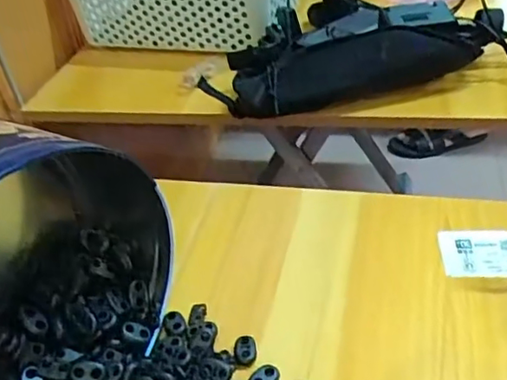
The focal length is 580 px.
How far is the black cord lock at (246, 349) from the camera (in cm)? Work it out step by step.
Edges: (245, 335), (245, 367)
Actual span ≈ 2.1 cm
Apparent span = 367 − 335 = 32 px
Depth = focal length × actual span ÷ apparent span = 580 × 2.1 ÷ 32 = 38.1 cm
